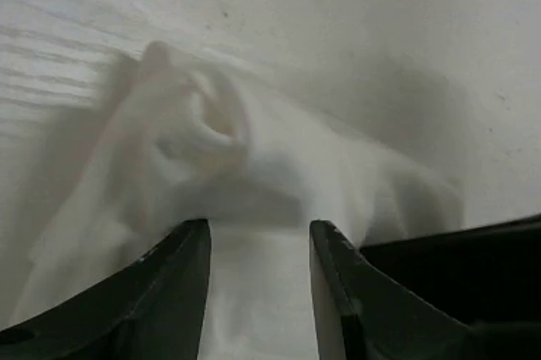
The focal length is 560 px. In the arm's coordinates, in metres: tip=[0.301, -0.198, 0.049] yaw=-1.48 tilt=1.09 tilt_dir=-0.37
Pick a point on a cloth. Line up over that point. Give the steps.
Cloth: at (203, 141)
Spot straight below the gripper: (187, 227)
Gap right in the picture: about -0.005 m, after correcting for the viewing angle (in raw pixels, the point is right of the landing spot)
Gap up in the picture: about 0.026 m
Picture right, in the arm's axes = (cos(yaw), sin(yaw)) = (cos(-1.48), sin(-1.48)) = (0.091, -0.996)
Picture up, in the arm's axes = (-sin(yaw), cos(yaw)) = (0.996, 0.091)
Move = gap right * picture right + gap up * picture up = -0.005 * (0.091, -0.996) + 0.026 * (0.996, 0.091) = (0.025, 0.007) m
New position = tip + move = (0.301, -0.198) + (0.025, 0.007) = (0.326, -0.191) m
Distance to move = sqrt(0.025^2 + 0.007^2) = 0.026 m
Lined up already (within 0.02 m)? 0.026 >= 0.02, so no
